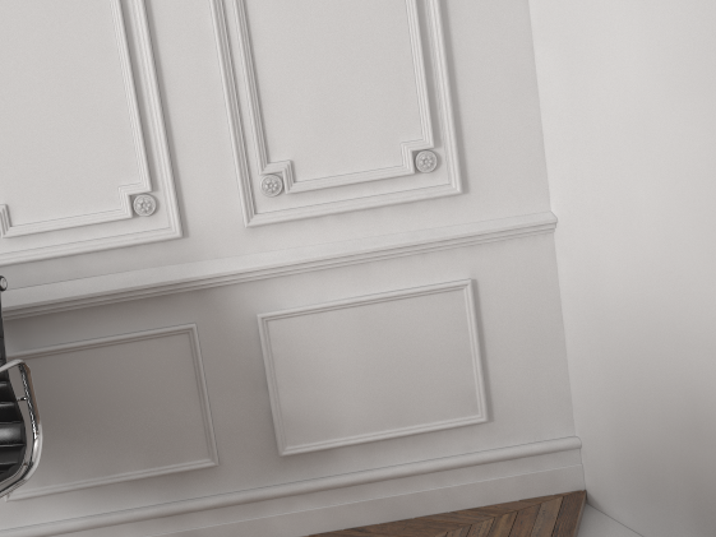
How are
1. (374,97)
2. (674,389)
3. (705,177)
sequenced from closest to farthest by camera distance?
(705,177) < (674,389) < (374,97)

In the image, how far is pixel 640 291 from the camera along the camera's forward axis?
2812 mm

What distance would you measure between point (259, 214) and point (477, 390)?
2.57ft

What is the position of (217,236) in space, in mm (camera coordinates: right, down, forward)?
(-376, -85, 2995)

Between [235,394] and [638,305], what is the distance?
1084mm

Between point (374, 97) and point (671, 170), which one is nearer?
point (671, 170)

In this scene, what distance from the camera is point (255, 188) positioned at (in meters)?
2.98

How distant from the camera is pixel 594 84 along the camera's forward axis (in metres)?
2.80

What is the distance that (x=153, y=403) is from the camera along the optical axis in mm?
3057

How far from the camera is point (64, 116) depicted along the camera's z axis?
2.88 metres

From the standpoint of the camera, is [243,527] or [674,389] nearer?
[674,389]

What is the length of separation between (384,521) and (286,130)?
1.12 meters

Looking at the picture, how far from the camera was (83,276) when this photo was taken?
2.97 meters

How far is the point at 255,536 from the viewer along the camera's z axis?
3.15 m

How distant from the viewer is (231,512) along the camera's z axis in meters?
3.14

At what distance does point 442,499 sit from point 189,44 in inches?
56.4

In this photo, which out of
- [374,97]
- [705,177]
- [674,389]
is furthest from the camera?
[374,97]

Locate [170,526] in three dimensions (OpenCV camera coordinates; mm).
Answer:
(-520, 713, 3120)

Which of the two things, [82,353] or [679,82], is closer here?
[679,82]

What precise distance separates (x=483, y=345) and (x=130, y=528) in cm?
110

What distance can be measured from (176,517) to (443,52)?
57.3 inches

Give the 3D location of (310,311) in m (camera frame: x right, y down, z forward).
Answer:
(-0.13, 0.12, 3.05)

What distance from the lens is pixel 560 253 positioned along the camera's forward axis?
310 centimetres
